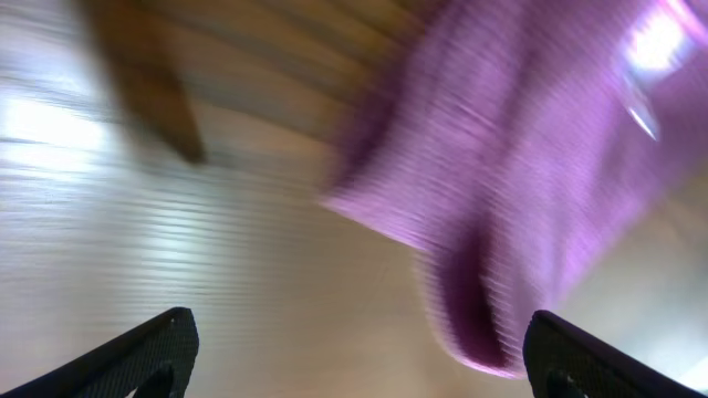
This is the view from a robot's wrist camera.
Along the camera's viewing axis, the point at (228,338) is 16.2 centimeters out.
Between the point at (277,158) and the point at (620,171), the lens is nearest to the point at (277,158).
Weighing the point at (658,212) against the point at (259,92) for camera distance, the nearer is the point at (259,92).
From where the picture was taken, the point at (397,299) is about 19.3 centimeters away.
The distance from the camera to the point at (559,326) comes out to 8.1 centimeters.
